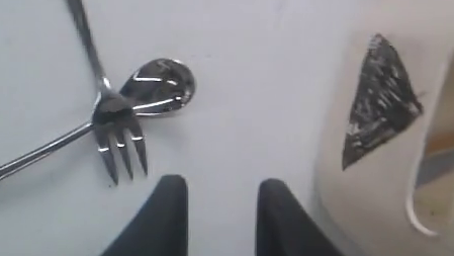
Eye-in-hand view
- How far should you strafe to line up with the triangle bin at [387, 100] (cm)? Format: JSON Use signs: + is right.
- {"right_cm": 7.8}
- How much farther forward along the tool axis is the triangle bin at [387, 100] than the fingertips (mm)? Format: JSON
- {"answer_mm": 132}
